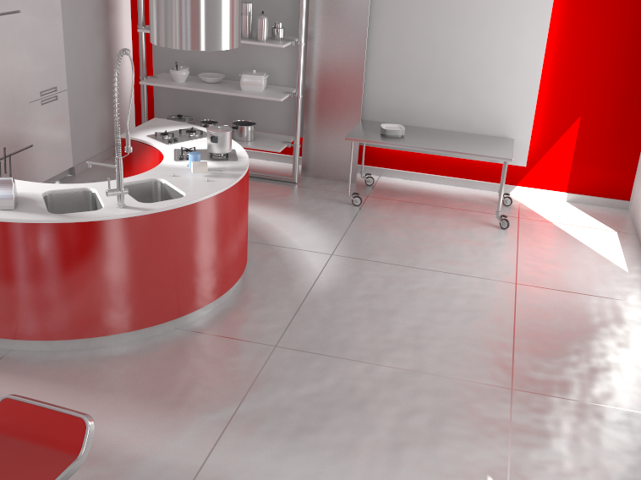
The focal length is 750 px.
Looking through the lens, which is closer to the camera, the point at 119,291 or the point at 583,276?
the point at 119,291

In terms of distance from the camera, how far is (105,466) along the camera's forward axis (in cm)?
375

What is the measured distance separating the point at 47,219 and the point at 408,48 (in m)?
4.19

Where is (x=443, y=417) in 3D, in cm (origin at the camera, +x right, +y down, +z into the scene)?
(70, 101, 423)

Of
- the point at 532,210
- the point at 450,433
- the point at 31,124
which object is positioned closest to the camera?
the point at 450,433

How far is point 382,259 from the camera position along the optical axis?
20.2ft

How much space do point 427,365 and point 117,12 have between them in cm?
530

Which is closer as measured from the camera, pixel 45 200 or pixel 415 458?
pixel 415 458

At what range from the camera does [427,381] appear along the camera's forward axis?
4.56 metres

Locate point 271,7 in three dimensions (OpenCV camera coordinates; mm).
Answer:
(-491, -2322, 7459)

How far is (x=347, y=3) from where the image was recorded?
7185 millimetres

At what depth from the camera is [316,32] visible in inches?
290

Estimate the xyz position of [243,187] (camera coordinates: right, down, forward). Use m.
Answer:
(-0.53, -0.37, 5.28)

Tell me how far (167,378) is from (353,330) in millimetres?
1287

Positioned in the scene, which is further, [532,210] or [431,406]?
[532,210]

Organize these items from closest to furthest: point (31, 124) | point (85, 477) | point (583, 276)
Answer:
point (85, 477) < point (583, 276) < point (31, 124)

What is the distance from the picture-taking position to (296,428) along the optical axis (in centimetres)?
409

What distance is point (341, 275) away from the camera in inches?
230

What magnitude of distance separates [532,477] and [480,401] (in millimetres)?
649

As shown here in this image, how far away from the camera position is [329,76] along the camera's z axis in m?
7.50

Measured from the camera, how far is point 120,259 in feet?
14.8

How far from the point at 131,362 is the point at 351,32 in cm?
412

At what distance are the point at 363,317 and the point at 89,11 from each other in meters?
4.35
